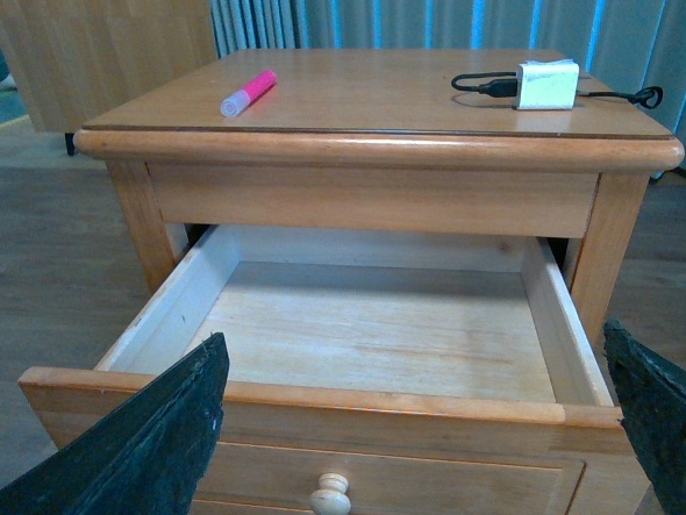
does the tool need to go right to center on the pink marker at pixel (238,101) nope
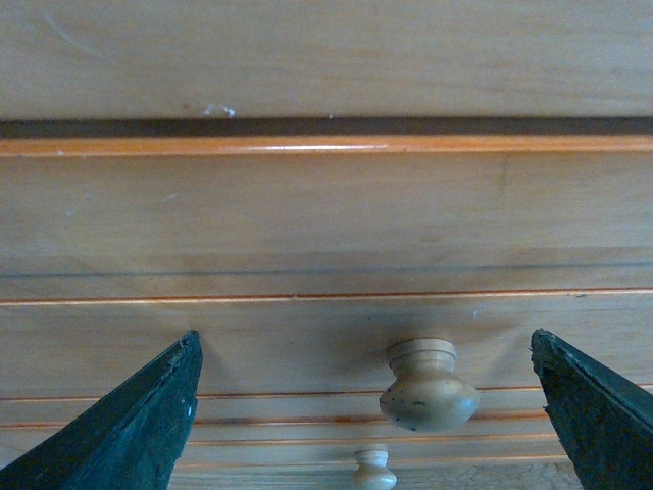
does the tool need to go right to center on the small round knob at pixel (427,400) yep
